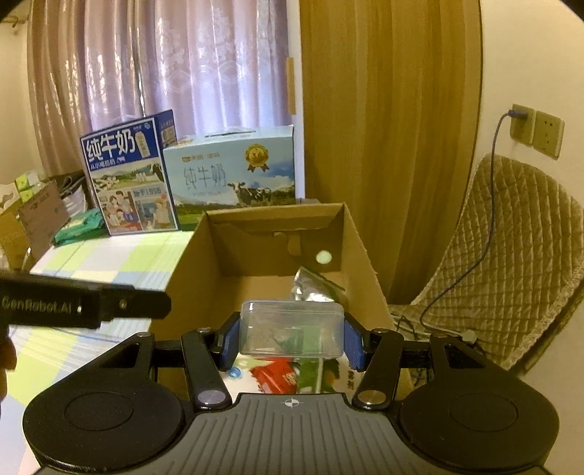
In this image, the spot at pixel (117, 93) is behind the spot at pixel (517, 218) by roughly 70.0 cm.
The distance of the spot at pixel (487, 291) from the spot at pixel (177, 34) is about 171.8 cm.
Of the spot at pixel (487, 291) and the spot at pixel (388, 221), the one nearer the lens is the spot at pixel (487, 291).
For the spot at pixel (177, 34) versus the spot at pixel (431, 348), the deeper object is the spot at pixel (177, 34).
In this image, the depth of the spot at pixel (437, 356) is roughly 7.2 cm.
